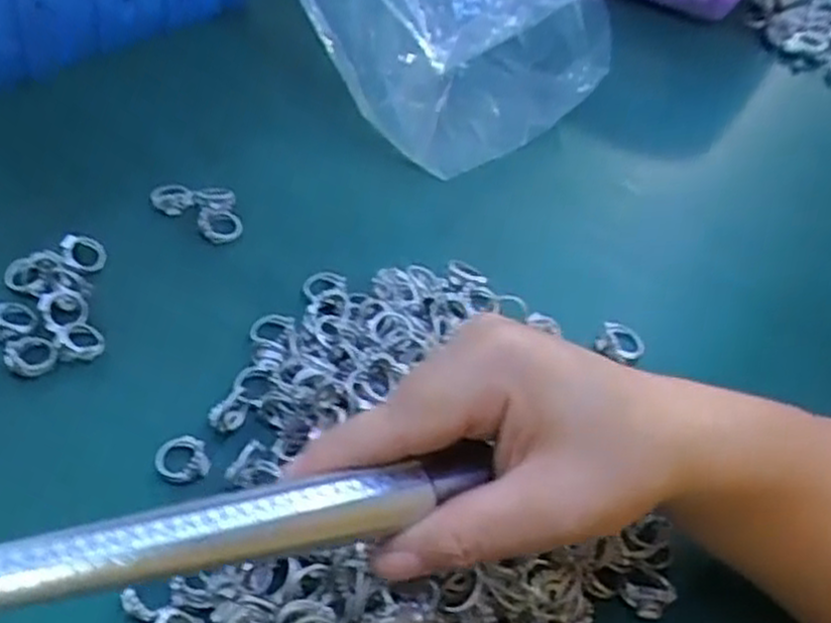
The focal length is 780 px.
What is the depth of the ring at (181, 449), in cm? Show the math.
Endpoints: (154, 463), (211, 463)
Physical span ~ 2.5 cm
Span in the image = 211 - 154 = 57 px
Distance from the camera = focal length * physical span / span in the image = 780 * 2.5 / 57 = 34.2 cm
